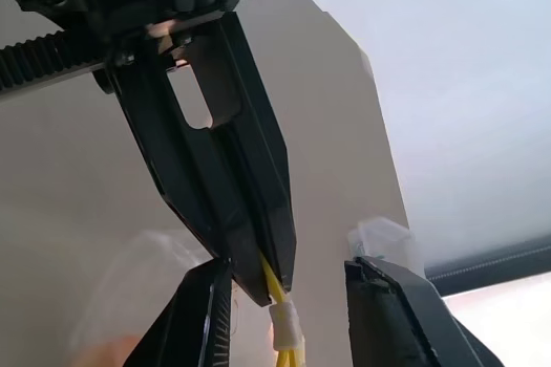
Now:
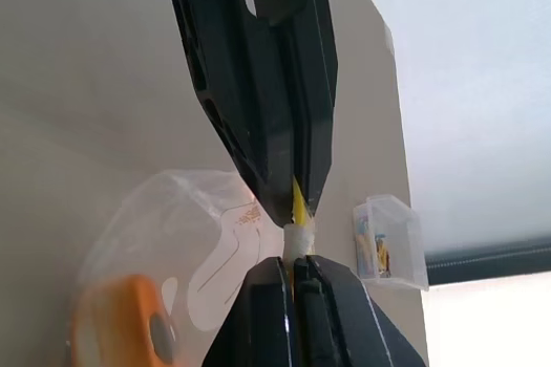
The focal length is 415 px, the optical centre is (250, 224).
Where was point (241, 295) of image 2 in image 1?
on the gripper
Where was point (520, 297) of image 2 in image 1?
[528, 300]
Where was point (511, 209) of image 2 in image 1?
[508, 213]
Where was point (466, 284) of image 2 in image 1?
[473, 293]
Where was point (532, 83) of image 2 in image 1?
[511, 88]
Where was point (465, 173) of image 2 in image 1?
[458, 182]
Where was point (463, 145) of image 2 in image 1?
[452, 155]
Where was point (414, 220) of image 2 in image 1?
[407, 239]
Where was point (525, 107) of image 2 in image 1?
[507, 112]
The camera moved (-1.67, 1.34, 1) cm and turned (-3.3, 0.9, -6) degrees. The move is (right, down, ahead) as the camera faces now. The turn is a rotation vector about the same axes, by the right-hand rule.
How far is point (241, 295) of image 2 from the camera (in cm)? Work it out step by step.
Same point in image 1: it moves with the camera, so can't triangulate
Depth by eye ≈ 7.6 cm
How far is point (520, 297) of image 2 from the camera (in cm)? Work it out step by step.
Same point in image 1: (528, 300)
Lens distortion: small
With the camera's turn undone = (528, 300) rotated by (3.3, -0.9, 6) degrees = (508, 303)
Disparity in x = 508 - 520 = -12 px
Pixels from centre = 508 - 250 = 258 px
Depth = (focal length · move right - pixels from centre · move ahead) / disparity = (415 · (-1.67) - 258 · 1) / (-12) = (-693.05 - 258) / (-12) = -951.05 / (-12) = 79.3 cm
